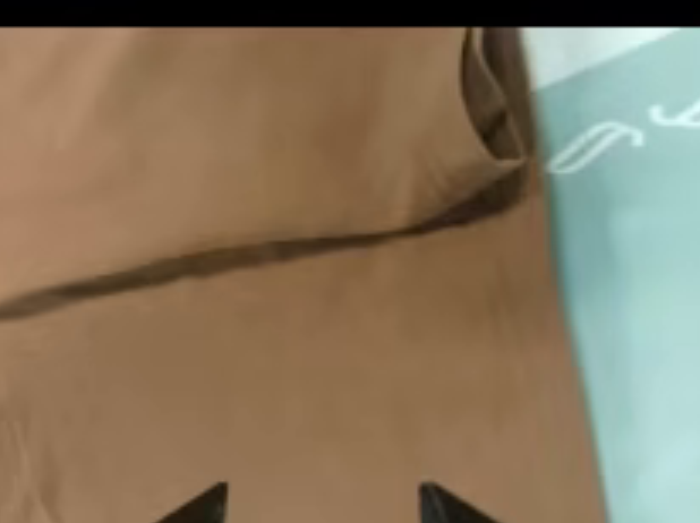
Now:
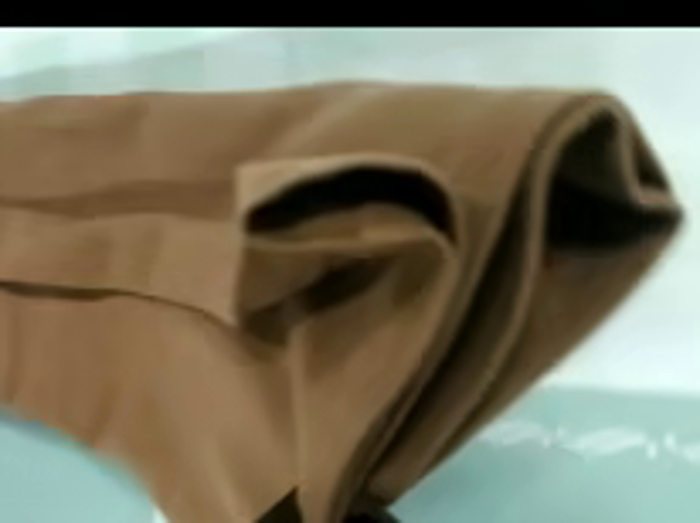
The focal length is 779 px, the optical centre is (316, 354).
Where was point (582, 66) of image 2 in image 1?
out of view
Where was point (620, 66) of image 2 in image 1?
out of view
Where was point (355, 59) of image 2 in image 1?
out of view
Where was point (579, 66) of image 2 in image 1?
out of view
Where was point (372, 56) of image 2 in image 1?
out of view
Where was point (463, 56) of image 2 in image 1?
out of view
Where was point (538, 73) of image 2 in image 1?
out of view
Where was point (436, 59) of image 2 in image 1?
out of view
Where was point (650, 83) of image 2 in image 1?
out of view
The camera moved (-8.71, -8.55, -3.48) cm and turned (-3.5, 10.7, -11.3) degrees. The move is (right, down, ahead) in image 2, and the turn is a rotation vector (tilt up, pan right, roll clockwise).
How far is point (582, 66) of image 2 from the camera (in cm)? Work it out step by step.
Match in image 1: out of view, so can't triangulate
Depth by eye ≈ 25.0 cm
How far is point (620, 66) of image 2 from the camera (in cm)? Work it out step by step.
Match in image 1: out of view, so can't triangulate
Depth by eye ≈ 24.4 cm
